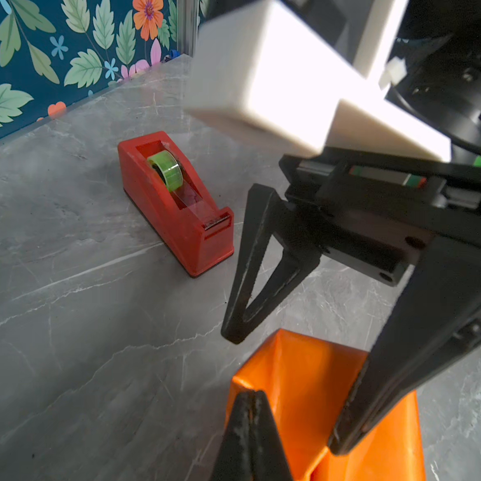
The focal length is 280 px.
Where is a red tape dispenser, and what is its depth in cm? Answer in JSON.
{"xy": [163, 186], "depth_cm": 28.5}
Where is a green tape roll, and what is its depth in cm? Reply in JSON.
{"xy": [163, 162], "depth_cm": 28.8}
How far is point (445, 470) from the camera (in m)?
0.250
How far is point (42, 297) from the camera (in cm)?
26.1
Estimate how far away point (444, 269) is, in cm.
8.5
